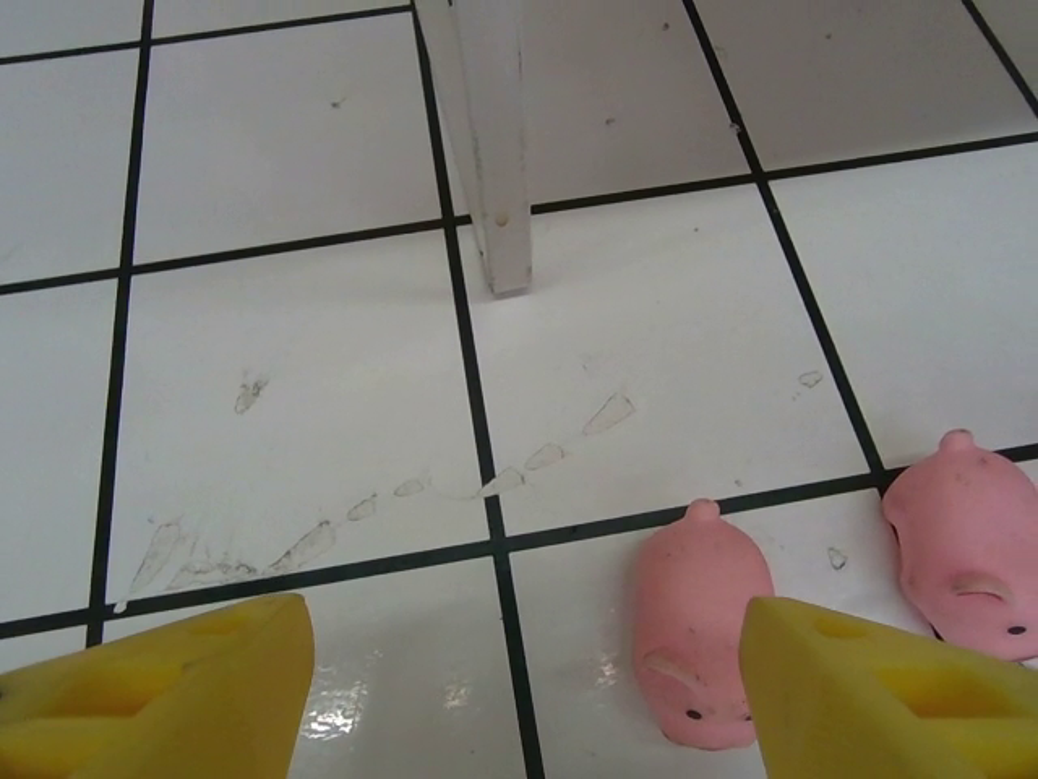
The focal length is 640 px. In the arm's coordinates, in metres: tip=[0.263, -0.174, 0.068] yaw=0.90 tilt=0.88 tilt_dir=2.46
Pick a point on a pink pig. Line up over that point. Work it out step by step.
Pink pig: pixel (701, 568)
Spot straight below the gripper: (520, 647)
Offset right in the picture ~ 0.038 m
Offset up in the picture ~ 0.015 m
Picture right, in the arm's axes = (cos(yaw), sin(yaw)) = (cos(0.90), sin(0.90)) = (0.622, 0.783)
Picture up, in the arm's axes = (-sin(yaw), cos(yaw)) = (-0.783, 0.622)
Move = offset right * picture right + offset up * picture up = 0.038 * (0.622, 0.783) + 0.015 * (-0.783, 0.622) = (0.012, 0.039) m
Target = tip + move = (0.263, -0.174) + (0.012, 0.039) = (0.275, -0.135) m
Distance to move = sqrt(0.012**2 + 0.039**2) = 0.041 m
Lined up before the move (within 0.02 m)? 0.041 >= 0.02, so no
